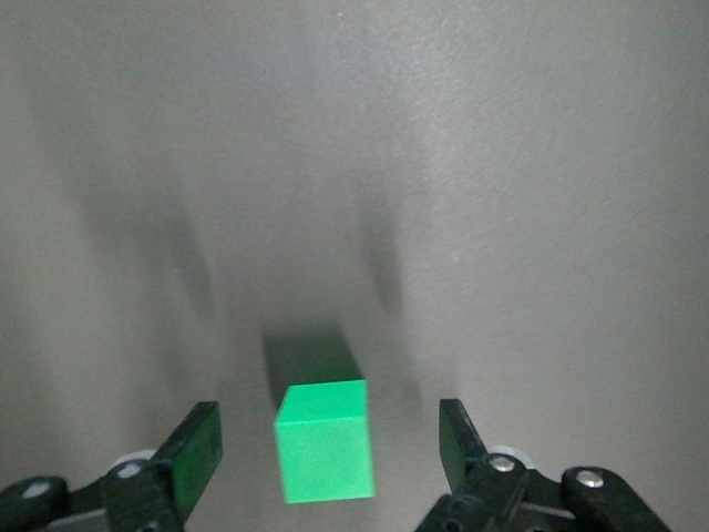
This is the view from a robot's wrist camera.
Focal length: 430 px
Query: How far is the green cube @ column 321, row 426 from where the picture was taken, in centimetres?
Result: 16.0 centimetres, roughly.
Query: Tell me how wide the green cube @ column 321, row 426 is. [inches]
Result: I'd estimate 1.4 inches.
